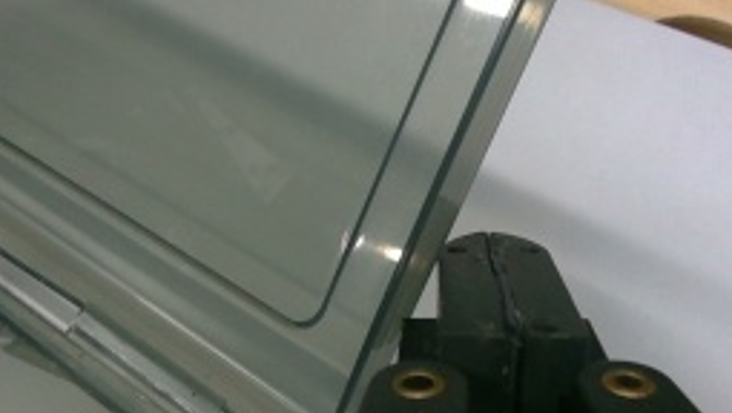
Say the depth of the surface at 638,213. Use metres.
0.142 m.
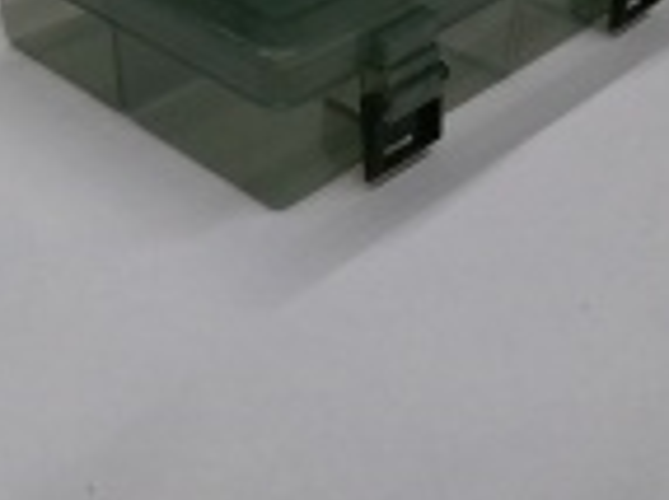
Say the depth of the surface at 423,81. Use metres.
0.255 m.
